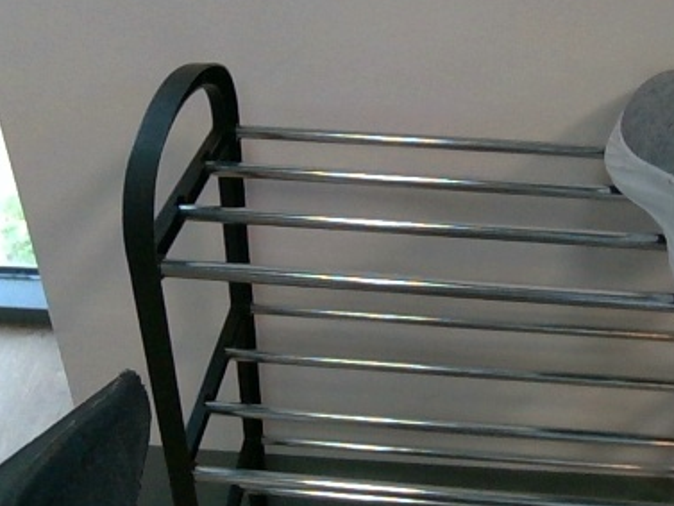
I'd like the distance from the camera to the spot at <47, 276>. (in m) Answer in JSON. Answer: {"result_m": 0.631}
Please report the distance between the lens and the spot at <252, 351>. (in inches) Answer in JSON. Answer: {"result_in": 22.7}
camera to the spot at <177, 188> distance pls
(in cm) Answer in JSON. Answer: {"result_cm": 41.4}
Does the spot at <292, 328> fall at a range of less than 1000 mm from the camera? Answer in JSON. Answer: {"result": true}
